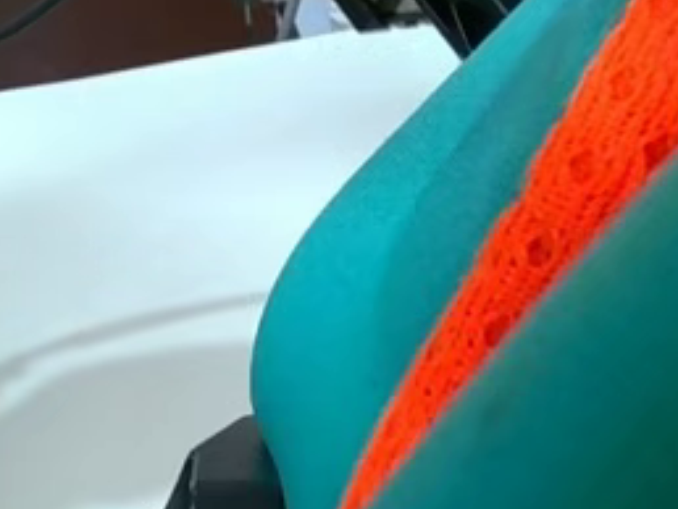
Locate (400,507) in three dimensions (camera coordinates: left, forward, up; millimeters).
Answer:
(-3, 54, -13)

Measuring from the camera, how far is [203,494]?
0.242 ft

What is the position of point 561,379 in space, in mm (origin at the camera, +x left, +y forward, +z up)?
(-10, 50, -6)

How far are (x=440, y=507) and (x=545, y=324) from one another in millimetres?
10

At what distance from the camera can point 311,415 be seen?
0.078 m

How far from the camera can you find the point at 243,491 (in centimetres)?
7.4

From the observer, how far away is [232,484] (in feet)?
0.245

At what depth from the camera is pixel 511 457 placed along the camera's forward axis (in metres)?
0.050

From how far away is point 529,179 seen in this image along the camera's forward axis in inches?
2.53

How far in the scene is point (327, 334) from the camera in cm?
8.2

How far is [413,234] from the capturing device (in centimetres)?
8.2

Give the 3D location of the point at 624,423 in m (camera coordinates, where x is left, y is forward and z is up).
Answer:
(-0.013, 0.048, -0.008)

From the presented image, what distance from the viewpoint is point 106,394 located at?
15.95 inches
